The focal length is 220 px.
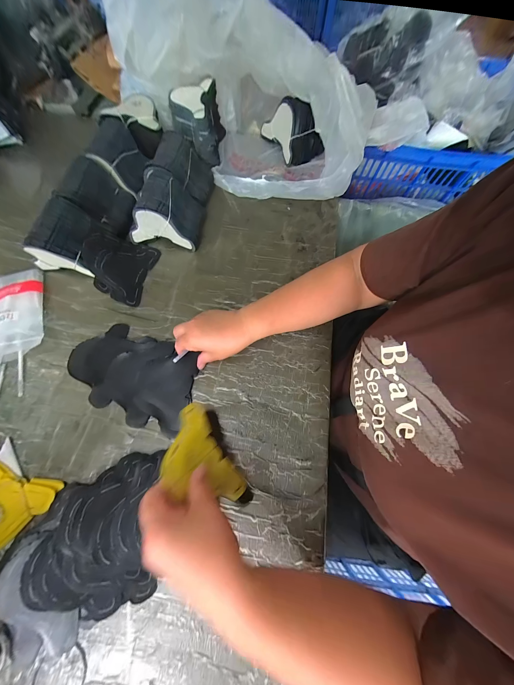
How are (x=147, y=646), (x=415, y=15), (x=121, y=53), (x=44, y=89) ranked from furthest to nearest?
(x=44, y=89), (x=415, y=15), (x=121, y=53), (x=147, y=646)

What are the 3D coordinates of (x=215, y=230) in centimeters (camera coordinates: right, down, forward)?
(-8.8, -23.9, 48.2)

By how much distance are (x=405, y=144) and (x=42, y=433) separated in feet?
3.134

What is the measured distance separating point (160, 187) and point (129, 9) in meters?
0.286

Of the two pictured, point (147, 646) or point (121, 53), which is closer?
point (147, 646)

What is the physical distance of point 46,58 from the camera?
55.3 cm

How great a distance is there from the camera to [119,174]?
1.505 ft

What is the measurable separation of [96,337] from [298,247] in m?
0.425

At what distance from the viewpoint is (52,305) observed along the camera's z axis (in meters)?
0.421

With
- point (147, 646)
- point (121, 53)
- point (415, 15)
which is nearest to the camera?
point (147, 646)

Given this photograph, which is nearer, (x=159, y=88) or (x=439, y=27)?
(x=159, y=88)

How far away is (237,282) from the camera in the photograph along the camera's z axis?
1.459 feet

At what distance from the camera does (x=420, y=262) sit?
0.813 ft

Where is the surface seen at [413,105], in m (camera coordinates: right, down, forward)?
(0.358, -0.544, 0.515)

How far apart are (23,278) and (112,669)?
590mm

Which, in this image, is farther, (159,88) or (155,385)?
(159,88)

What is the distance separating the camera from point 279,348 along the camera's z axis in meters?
0.397

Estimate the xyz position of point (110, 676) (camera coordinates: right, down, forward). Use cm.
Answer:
(-16.9, 38.4, 25.8)

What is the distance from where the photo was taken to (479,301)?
0.605 ft

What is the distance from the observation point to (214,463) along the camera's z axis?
0.985 feet

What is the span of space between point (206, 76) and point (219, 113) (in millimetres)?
72

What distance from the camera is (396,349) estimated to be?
0.792ft

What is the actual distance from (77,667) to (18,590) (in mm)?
118
